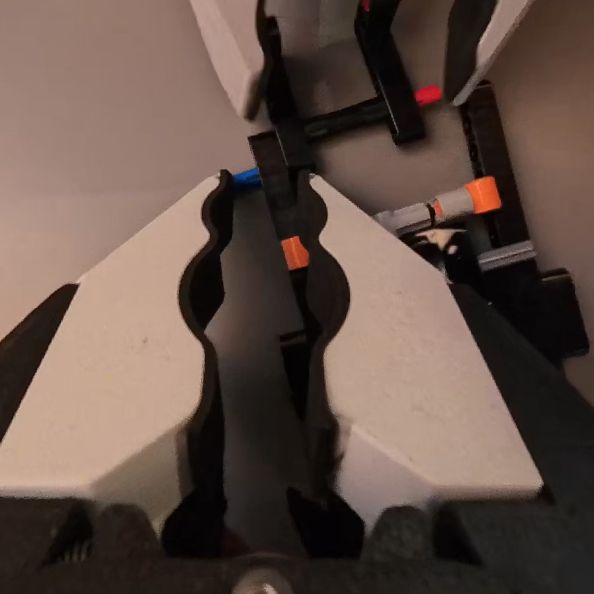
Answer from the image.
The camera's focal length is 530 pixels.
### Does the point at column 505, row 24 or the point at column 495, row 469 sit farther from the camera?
point at column 505, row 24

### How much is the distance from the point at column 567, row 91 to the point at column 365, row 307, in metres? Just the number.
0.117

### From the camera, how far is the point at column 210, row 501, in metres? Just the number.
0.149

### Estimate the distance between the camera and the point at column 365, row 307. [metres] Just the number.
0.090

